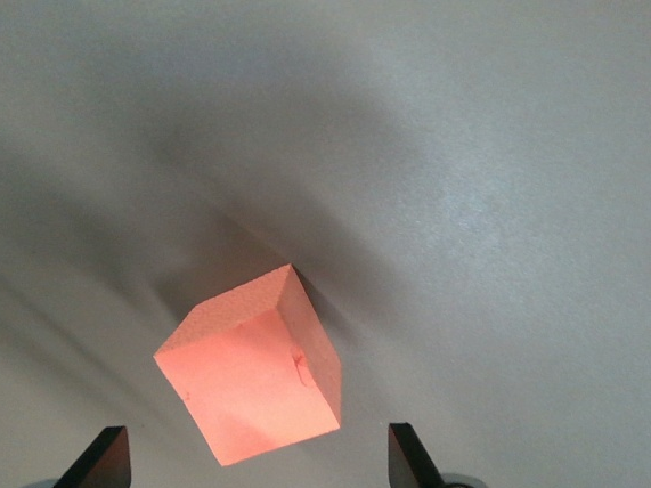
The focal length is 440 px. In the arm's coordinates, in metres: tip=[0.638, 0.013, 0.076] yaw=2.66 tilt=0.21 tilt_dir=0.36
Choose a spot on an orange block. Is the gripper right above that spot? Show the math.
Orange block: pixel (252, 364)
Where the gripper would land: (266, 414)
Error right in the image: about -0.006 m
Error up in the image: about 0.022 m
Image right, in the arm's axes = (cos(yaw), sin(yaw)) = (cos(2.66), sin(2.66)) = (-0.886, 0.463)
Image up, in the arm's axes = (-sin(yaw), cos(yaw)) = (-0.463, -0.886)
Move = error right * image right + error up * image up = -0.006 * (-0.886, 0.463) + 0.022 * (-0.463, -0.886) = (-0.005, -0.022) m
Goal = tip + move = (0.638, 0.013) + (-0.005, -0.022) = (0.633, -0.009) m
Distance to move = sqrt((-0.005)^2 + (-0.022)^2) = 0.023 m
Lined up (within 0.02 m)? 0.023 >= 0.02, so no
